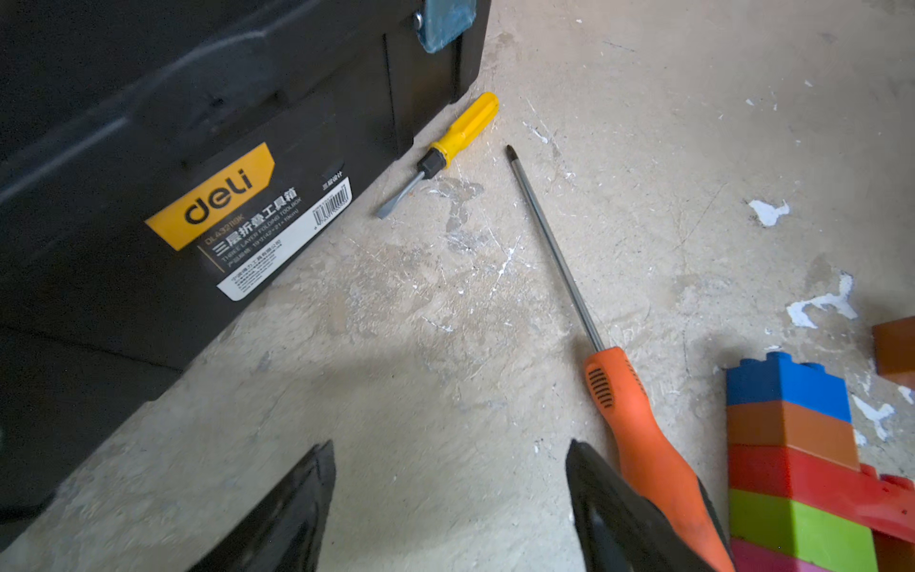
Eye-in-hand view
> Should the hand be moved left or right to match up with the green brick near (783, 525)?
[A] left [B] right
[B] right
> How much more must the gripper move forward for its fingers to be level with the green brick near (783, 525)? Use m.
0.012 m
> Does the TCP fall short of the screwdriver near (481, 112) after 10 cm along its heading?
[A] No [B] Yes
[B] Yes
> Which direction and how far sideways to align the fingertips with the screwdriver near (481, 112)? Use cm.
right by 2.0 cm
